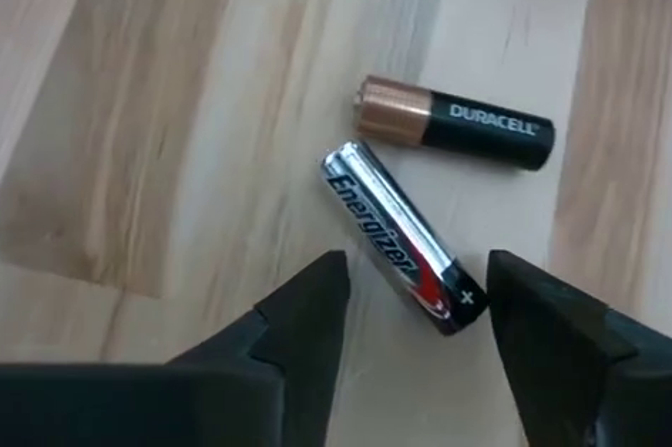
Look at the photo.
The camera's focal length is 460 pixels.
What horizontal-and-vertical displacement aligns the gripper with the silver battery @ column 403, row 237?
Left 3 millimetres; up 10 millimetres.
What horizontal-and-vertical displacement aligns the gripper with the copper-and-black battery @ column 457, row 123?
(A) right 10 millimetres; up 33 millimetres
(B) right 10 millimetres; down 33 millimetres
(A)
How much farther forward along the tool axis is the copper-and-black battery @ column 457, row 123 than the fingertips?
(A) 29 millimetres
(B) 13 millimetres
(B)
How far does the silver battery @ column 403, row 237 lie from the point of view of this shot?
(A) 24 millimetres
(B) 49 millimetres
(C) 103 millimetres
(D) 11 millimetres
(C)
